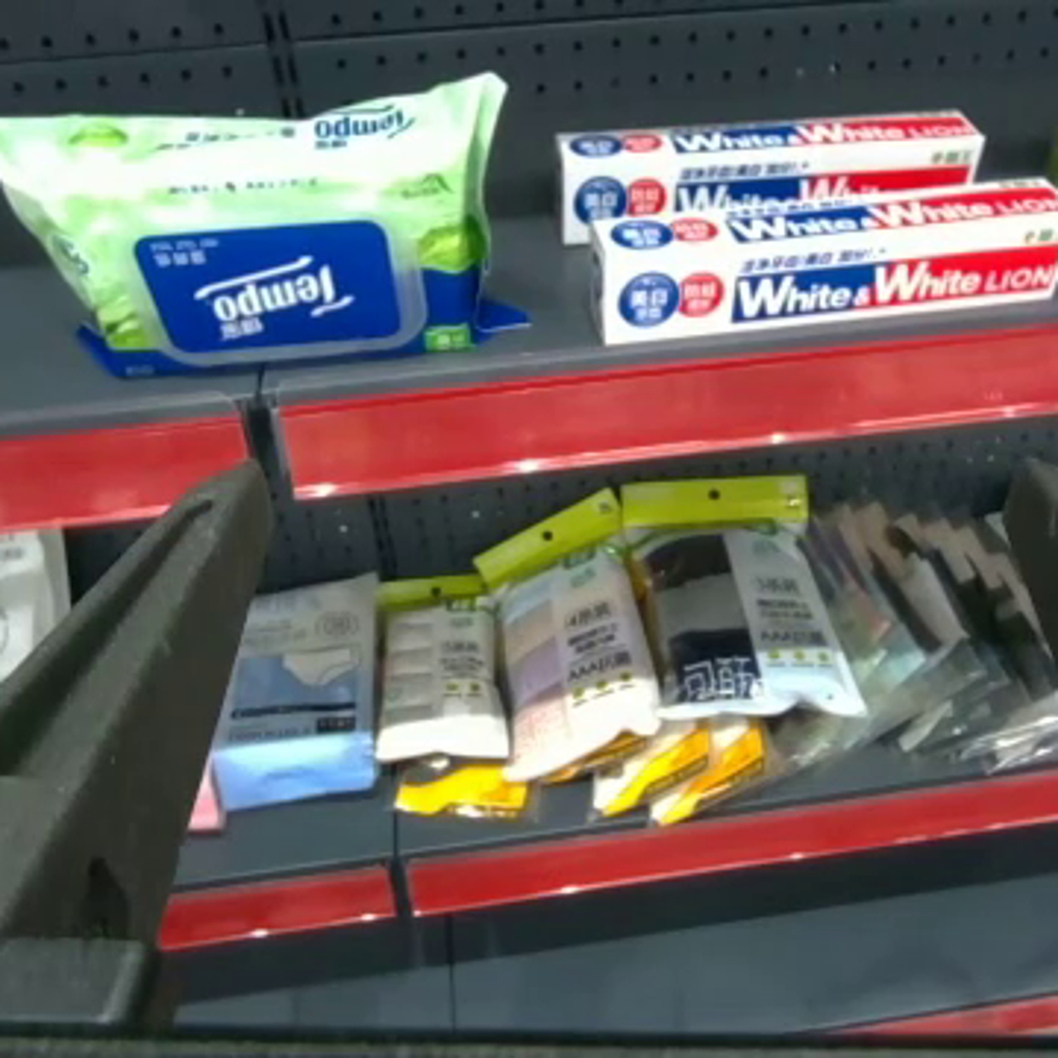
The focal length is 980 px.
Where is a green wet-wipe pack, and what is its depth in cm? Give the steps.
Position in the image: (263, 239)
Edges: (46, 244), (483, 212)
Size in the image = sqrt((483 - 46)**2 + (244 - 212)**2) = 438 px
True size ~ 16.4 cm
Distance = focal length * true size / size in the image = 980 * 16.4 / 438 = 36.7 cm
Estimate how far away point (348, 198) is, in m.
0.36
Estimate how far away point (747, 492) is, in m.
0.82
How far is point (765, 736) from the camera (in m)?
0.68
